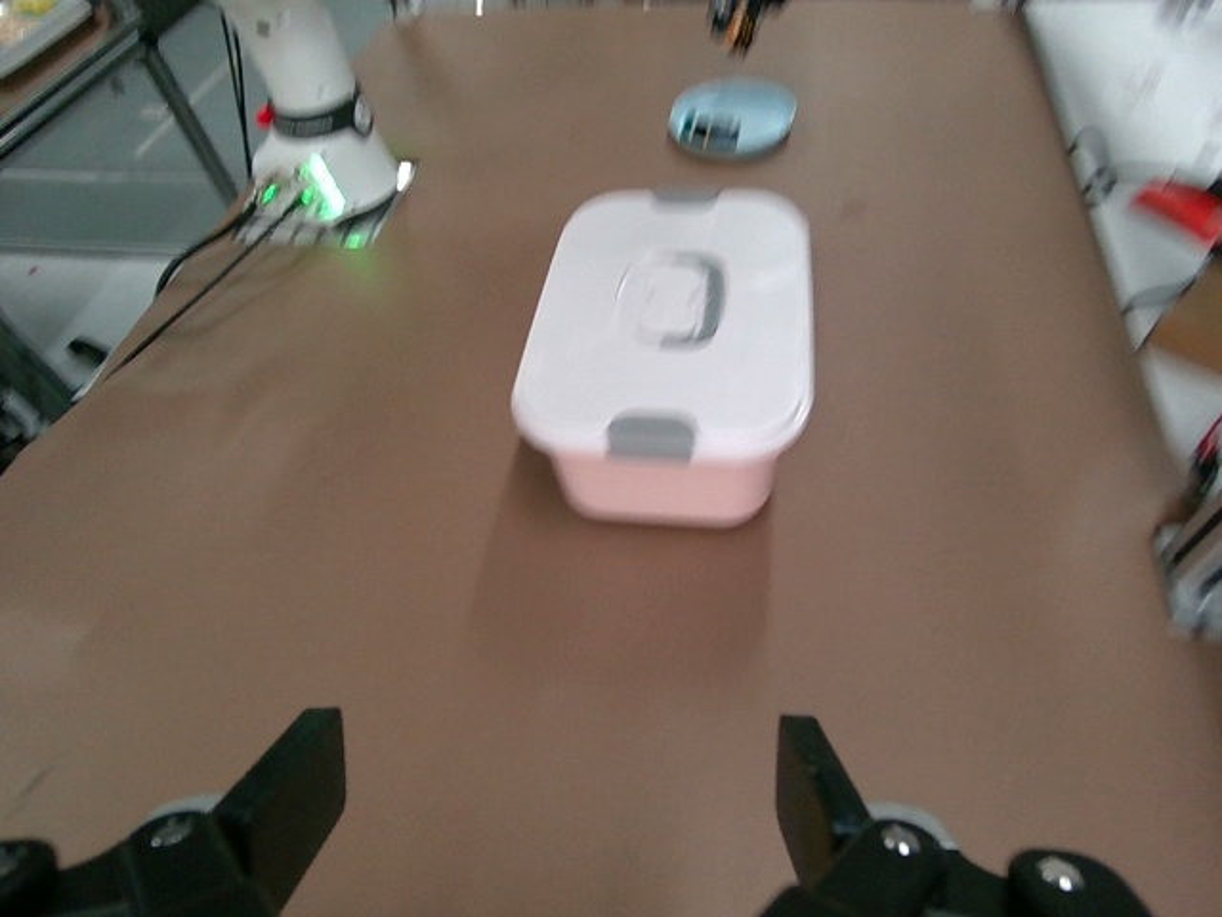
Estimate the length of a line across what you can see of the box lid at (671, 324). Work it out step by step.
True size ≈ 23.7 cm
Edge pixels: (533, 324), (812, 324)
Apparent size = 812 - 533 = 279 px
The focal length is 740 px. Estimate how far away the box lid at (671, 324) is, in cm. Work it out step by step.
Depth = focal length · true size / apparent size = 740 · 23.7 / 279 = 62.9 cm
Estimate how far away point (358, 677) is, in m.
0.62
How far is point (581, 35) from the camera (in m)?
1.34
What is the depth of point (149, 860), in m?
0.10
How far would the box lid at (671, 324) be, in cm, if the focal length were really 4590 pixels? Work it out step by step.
Depth = focal length · true size / apparent size = 4590 · 23.7 / 279 = 389.9 cm
